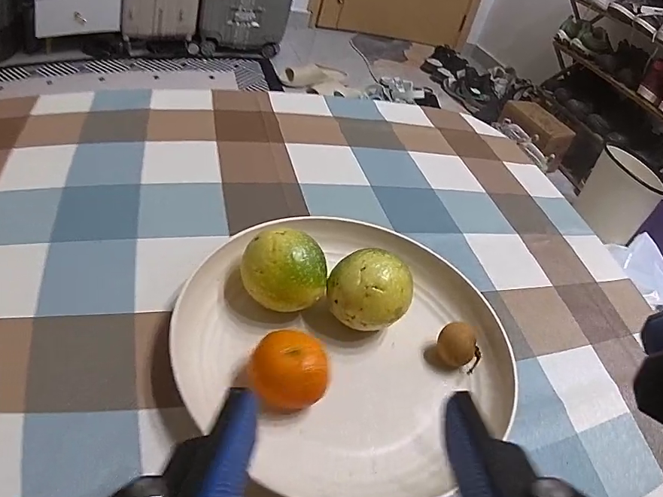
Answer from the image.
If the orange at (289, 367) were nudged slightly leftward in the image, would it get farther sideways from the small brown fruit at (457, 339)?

yes

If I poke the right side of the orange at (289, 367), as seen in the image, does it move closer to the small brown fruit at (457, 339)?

no

